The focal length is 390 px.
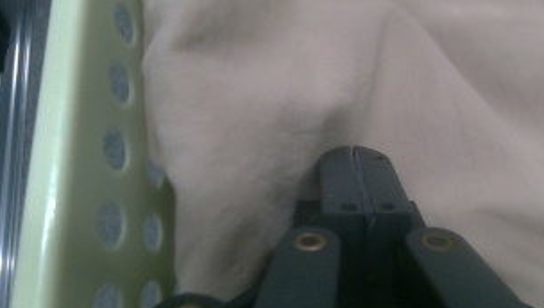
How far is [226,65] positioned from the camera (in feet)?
0.377

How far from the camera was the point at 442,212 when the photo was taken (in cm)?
12.4

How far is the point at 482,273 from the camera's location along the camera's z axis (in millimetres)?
60

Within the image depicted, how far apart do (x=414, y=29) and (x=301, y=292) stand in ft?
0.451

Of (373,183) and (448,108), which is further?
(448,108)

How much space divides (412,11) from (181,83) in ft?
0.381

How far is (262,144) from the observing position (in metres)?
0.105

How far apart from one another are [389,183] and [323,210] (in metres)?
0.019

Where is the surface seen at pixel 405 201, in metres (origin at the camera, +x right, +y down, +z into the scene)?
(0.028, 0.010, 0.080)

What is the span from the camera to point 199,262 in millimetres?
100

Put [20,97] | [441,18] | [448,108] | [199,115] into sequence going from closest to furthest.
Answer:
[199,115] < [448,108] < [441,18] < [20,97]

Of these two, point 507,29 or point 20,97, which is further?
point 20,97

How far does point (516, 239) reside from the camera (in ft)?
0.387

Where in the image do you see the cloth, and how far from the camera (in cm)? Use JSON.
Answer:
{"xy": [516, 76], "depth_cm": 15.0}

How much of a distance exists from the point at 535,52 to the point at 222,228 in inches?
5.76

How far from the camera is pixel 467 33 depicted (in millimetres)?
160

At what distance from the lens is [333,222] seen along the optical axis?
0.079m

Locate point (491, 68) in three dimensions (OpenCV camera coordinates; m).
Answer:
(0.092, -0.036, 0.154)
